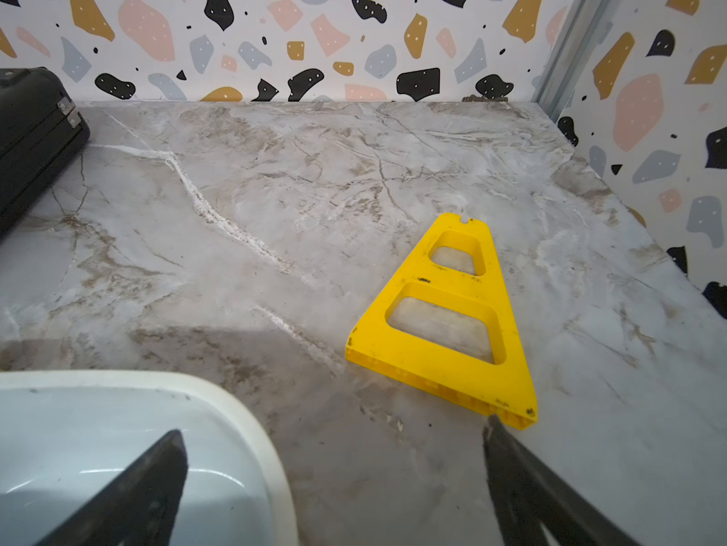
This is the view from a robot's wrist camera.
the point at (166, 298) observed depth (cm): 19
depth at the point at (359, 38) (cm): 37
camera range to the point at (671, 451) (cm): 16
